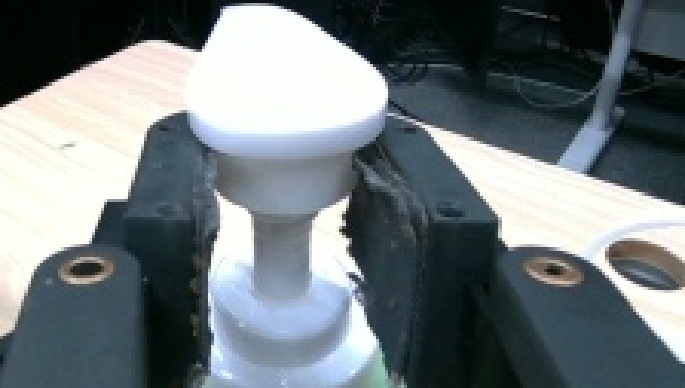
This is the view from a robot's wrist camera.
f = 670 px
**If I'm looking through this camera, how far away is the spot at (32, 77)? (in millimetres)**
1527 mm

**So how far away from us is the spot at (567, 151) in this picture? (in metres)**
1.722 m

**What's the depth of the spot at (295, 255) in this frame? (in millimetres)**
98 mm

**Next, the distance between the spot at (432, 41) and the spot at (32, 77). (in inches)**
49.4 in

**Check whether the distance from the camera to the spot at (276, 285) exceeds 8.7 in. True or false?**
false

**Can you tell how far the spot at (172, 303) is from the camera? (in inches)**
3.0 in

